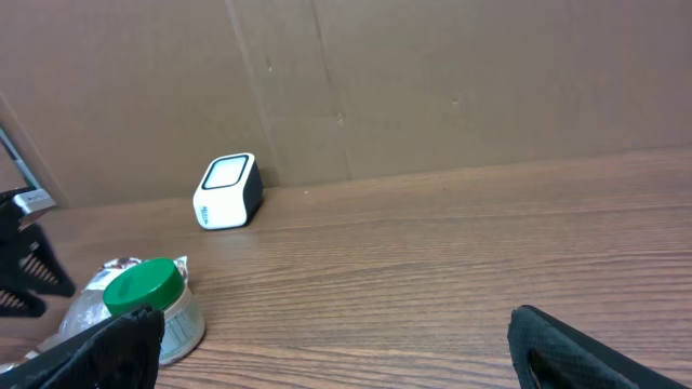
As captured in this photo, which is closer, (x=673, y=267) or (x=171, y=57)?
(x=673, y=267)

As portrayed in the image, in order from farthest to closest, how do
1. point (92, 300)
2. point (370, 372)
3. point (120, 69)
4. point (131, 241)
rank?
point (120, 69)
point (131, 241)
point (92, 300)
point (370, 372)

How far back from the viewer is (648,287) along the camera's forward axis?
0.305 metres

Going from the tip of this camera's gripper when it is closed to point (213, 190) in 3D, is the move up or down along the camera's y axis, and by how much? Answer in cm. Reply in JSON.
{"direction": "up", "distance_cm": 3.9}

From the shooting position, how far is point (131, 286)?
32.1cm

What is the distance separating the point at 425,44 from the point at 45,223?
910 mm

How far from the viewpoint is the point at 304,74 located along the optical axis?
592mm

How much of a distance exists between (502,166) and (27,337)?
70.0 centimetres

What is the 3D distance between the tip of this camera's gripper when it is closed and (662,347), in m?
0.296

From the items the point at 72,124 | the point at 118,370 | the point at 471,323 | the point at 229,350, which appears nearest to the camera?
the point at 118,370

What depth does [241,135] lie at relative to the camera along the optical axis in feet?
2.216

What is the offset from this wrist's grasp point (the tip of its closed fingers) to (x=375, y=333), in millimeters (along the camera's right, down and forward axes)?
(31, 95, 228)

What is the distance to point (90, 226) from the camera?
2.393 feet

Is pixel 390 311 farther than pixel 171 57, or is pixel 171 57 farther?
pixel 171 57

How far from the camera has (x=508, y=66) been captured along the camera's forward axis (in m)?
0.519

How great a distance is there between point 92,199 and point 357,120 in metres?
0.707

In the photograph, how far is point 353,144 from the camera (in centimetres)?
63.1

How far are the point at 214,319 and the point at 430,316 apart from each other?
0.764 feet

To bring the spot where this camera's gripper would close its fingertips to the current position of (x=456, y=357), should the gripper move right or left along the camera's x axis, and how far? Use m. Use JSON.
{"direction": "right", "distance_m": 0.093}

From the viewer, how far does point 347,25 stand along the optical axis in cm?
54.2

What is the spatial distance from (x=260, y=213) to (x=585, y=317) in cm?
47.5

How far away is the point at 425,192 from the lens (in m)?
0.552

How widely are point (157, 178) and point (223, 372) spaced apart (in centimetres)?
58.4

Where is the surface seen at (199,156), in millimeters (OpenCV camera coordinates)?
(-295, -76, 721)

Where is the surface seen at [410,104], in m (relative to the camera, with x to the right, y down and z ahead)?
(0.111, -0.146, 0.577)

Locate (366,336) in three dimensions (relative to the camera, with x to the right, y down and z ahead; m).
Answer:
(0.021, 0.133, 0.323)

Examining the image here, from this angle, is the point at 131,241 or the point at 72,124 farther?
the point at 72,124
